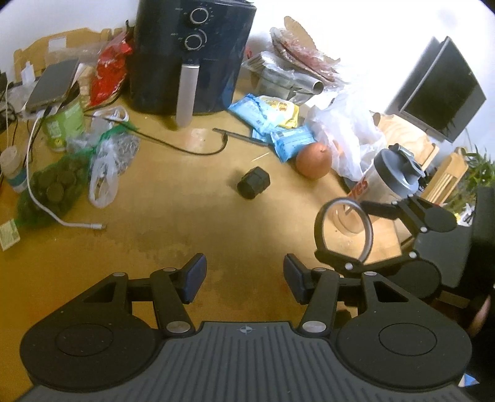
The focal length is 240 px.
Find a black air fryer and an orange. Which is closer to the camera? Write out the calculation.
Black air fryer: at (191, 56), depth ≈ 27.0 cm
Orange: at (314, 161), depth ≈ 35.1 cm
Compare the depths: 27.0 < 35.1
Closer to the camera: black air fryer
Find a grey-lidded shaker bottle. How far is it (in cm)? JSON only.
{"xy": [393, 179], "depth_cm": 22.6}
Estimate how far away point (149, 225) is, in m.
0.267
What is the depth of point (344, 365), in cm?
4.8
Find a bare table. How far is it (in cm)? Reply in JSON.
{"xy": [170, 223], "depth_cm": 27.6}
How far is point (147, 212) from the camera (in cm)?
27.4
